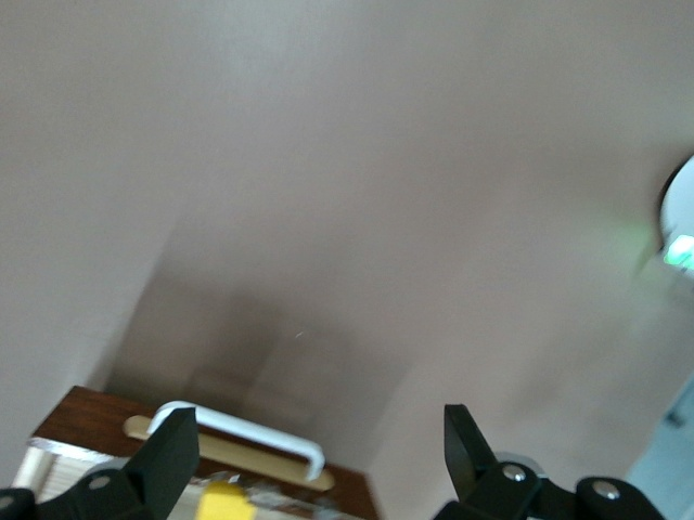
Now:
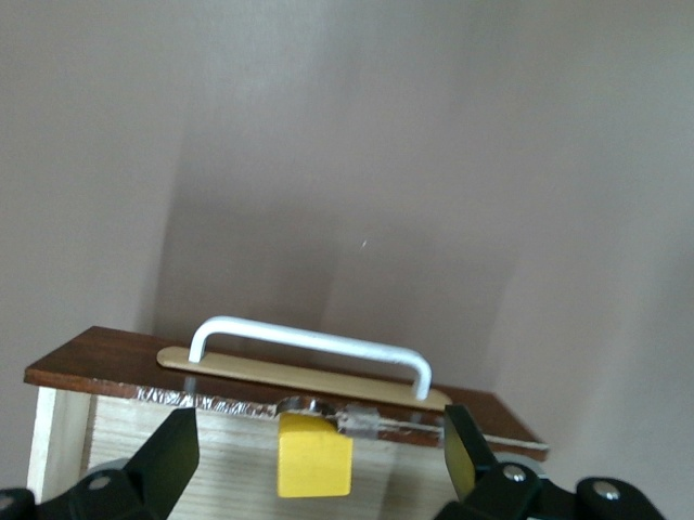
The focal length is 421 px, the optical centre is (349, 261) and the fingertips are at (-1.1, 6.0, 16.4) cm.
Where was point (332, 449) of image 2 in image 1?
[241, 509]
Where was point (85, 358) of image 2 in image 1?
[72, 423]
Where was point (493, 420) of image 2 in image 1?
[358, 501]
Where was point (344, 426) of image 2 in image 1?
[253, 499]
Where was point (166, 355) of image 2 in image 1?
[132, 425]
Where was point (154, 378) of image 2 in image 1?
[123, 449]
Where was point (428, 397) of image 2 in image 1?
[316, 478]
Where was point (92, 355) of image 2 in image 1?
[77, 421]
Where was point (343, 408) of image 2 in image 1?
[254, 485]
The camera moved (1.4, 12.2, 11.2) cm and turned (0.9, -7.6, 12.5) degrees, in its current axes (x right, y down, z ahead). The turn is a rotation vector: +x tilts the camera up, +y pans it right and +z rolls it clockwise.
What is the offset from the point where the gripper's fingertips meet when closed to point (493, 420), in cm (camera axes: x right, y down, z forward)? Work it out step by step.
Match in image 1: (358, 501)
Lens distortion: small
Corrected for the turn = (358, 501) rotated by (-0.9, 7.6, -12.5) degrees = (469, 501)
Parallax in y = 501 − 420 = 81 px
Pixels from centre = 501 − 261 = 240 px
Depth = (focal length × move down − pixels from centre × move ahead) / parallax = (421 × 12.2 − 240 × 11.2) / 81 = (5136.2 − 2688) / 81 = 2448.2 / 81 = 30.2 cm
Right of the camera = (x − centre x) × depth / focal length = (493 − 349) × 30.2 / 421 = 10.3 cm
Down from the camera = (y − centre y) × depth / focal length = (420 − 261) × 30.2 / 421 = 11.4 cm
Offset = (right, down, depth) − fingertips = (10.3, 11.4, 30.2) − (-1.1, 6.0, 16.4) = (11.4, 5.4, 13.8) cm
Would the fingertips close on that exact spot? no
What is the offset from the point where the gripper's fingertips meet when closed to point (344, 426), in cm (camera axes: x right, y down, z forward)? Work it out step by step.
Match in image 1: (253, 499)
Lens distortion: small
Corrected for the turn = (253, 499) rotated by (-0.9, 7.6, -12.5) degrees = (363, 514)
Parallax in y = 514 − 426 = 88 px
Pixels from centre = 514 − 261 = 253 px
Depth = (focal length × move down − pixels from centre × move ahead) / parallax = (421 × 12.2 − 253 × 11.2) / 88 = (5136.2 − 2833.6) / 88 = 2302.6 / 88 = 26.2 cm
Right of the camera = (x − centre x) × depth / focal length = (344 − 349) × 26.2 / 421 = -0.3 cm
Down from the camera = (y − centre y) × depth / focal length = (426 − 261) × 26.2 / 421 = 10.3 cm
Offset = (right, down, depth) − fingertips = (-0.3, 10.3, 26.2) − (-1.1, 6.0, 16.4) = (0.8, 4.3, 9.8) cm
Would the fingertips close on that exact spot? no
